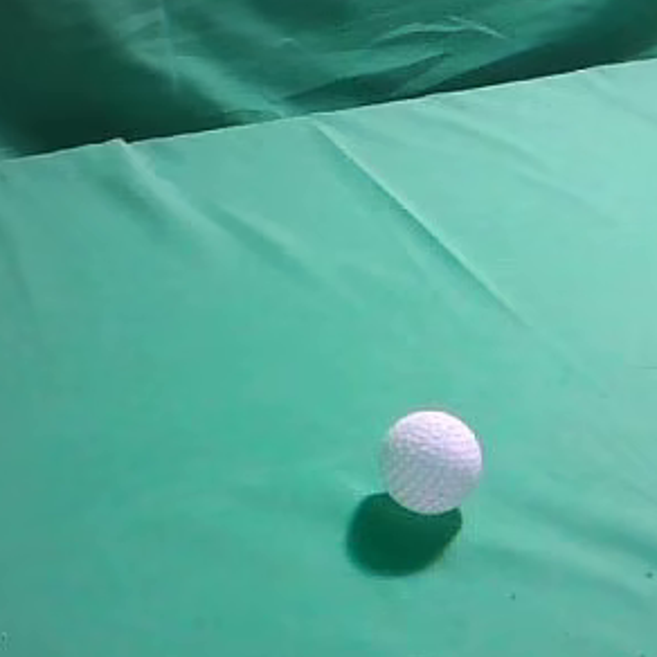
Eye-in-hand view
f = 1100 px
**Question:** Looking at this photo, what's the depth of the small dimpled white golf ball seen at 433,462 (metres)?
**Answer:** about 0.410 m

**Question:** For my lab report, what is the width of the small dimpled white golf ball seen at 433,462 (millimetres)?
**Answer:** about 38 mm

